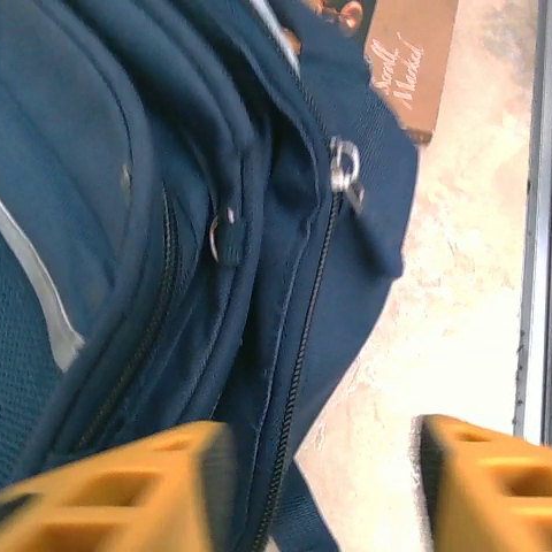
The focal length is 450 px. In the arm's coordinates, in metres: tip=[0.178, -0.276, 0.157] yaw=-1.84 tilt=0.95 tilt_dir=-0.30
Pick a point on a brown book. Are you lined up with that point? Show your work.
Brown book: pixel (411, 58)
Spot straight below the gripper: (302, 480)
Error right in the image ≈ 0.076 m
Error up in the image ≈ 0.290 m
Image right, in the arm's axes = (cos(yaw), sin(yaw)) = (cos(-1.84), sin(-1.84)) = (-0.266, -0.964)
Image up, in the arm's axes = (-sin(yaw), cos(yaw)) = (0.964, -0.266)
Move = error right · image right + error up · image up = 0.076 · (-0.266, -0.964) + 0.290 · (0.964, -0.266) = (0.259, -0.150) m
Target = tip + move = (0.178, -0.276) + (0.259, -0.150) = (0.437, -0.426) m
Length of the move = √(0.259² + (-0.150)²) = 0.299 m
Lined up (within 0.02 m)? 0.299 ≥ 0.02, so no
